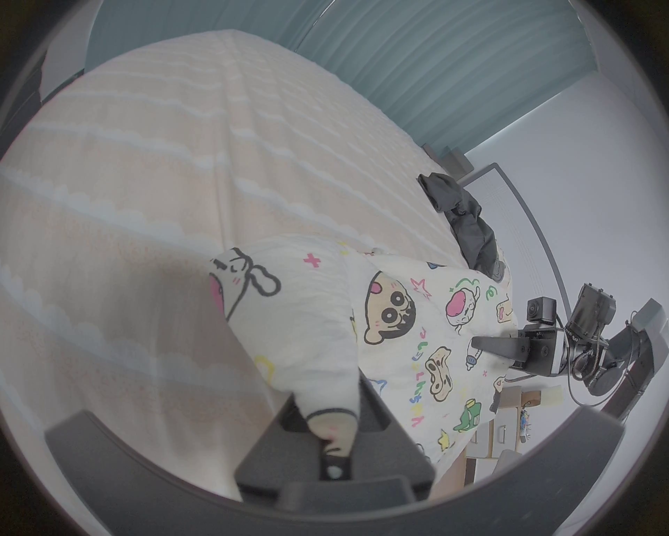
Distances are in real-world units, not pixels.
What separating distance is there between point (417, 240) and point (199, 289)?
0.331m

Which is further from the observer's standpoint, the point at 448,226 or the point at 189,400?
the point at 448,226

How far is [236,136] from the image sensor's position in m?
0.152

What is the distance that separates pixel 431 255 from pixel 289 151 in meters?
0.307

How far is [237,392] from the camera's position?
0.084 meters

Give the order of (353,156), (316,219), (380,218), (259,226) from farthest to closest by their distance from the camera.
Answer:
(353,156)
(380,218)
(316,219)
(259,226)

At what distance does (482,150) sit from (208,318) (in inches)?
88.75

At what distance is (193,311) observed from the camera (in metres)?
0.088

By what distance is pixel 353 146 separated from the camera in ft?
1.040

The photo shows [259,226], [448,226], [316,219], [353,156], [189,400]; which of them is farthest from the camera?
[448,226]

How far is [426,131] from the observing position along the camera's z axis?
124.6 centimetres

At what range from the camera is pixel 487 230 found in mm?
507

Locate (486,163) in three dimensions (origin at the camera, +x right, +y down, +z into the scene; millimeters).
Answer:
(1414, -962, 1198)

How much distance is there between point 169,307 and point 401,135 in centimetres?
110.0

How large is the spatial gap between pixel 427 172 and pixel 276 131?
74.3 cm

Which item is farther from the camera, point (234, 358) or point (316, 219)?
point (316, 219)

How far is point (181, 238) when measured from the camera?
0.096m

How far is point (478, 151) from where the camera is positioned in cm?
129.4

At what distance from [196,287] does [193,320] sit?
0.067 feet

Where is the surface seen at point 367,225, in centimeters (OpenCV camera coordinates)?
(4.3, -5.5, 22.9)

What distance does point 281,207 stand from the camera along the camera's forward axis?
156 mm

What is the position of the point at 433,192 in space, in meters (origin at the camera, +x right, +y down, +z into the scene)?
(0.304, -0.230, 0.483)

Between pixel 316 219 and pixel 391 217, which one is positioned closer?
pixel 316 219
